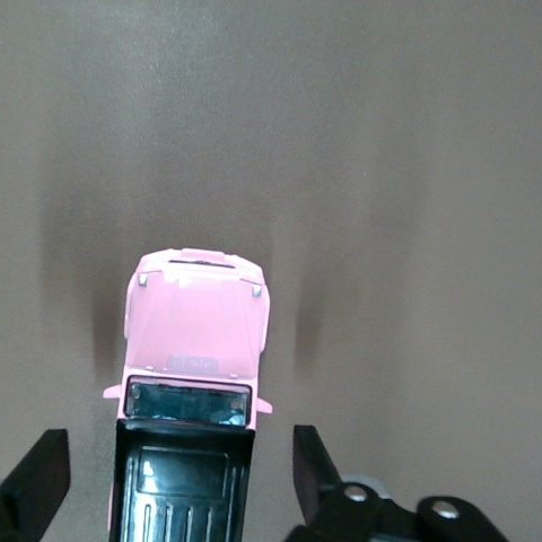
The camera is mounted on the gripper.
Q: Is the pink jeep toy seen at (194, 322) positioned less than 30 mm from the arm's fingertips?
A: nope
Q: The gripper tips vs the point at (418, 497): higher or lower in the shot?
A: higher
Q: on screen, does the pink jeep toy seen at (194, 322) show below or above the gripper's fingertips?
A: above
